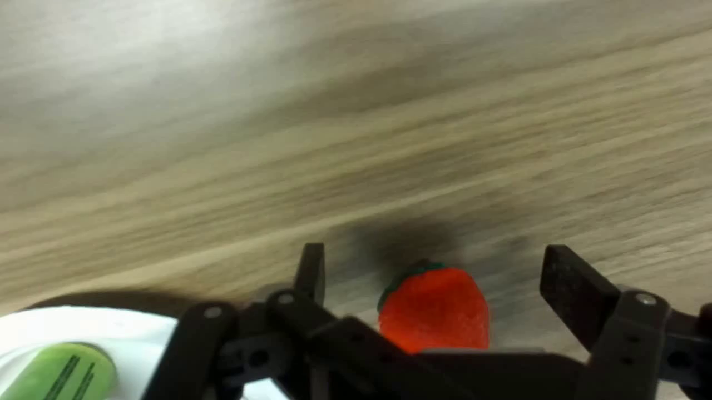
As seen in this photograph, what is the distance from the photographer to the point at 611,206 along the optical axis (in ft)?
0.59

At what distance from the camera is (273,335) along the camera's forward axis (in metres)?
0.11

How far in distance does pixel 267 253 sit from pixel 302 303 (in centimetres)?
8.1

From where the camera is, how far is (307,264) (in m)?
0.14

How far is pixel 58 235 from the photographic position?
0.19 meters

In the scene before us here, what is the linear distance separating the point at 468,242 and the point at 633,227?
7.3cm

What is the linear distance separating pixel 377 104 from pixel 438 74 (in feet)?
0.09

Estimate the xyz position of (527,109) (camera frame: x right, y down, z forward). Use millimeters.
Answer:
(68, -38, 164)

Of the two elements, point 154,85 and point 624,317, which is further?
point 154,85

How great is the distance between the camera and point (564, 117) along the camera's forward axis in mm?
165

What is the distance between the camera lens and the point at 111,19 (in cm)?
15.3

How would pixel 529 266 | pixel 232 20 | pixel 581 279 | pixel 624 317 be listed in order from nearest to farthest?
1. pixel 624 317
2. pixel 581 279
3. pixel 232 20
4. pixel 529 266

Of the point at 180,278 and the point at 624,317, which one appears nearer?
the point at 624,317

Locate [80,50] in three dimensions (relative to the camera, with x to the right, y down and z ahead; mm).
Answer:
(-107, -59, 157)

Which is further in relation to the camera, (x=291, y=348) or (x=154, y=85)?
(x=154, y=85)

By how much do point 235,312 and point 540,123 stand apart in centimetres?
13.6

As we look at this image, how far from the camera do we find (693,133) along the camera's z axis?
16.7 cm

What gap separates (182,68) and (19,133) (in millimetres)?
76

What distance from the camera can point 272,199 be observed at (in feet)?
0.59

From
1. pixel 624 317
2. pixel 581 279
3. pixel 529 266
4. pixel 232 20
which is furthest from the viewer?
pixel 529 266

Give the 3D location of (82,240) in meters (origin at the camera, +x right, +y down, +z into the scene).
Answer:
(-0.126, 0.017, 0.187)

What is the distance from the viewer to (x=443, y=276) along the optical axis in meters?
0.17

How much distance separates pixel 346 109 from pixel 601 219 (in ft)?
0.40
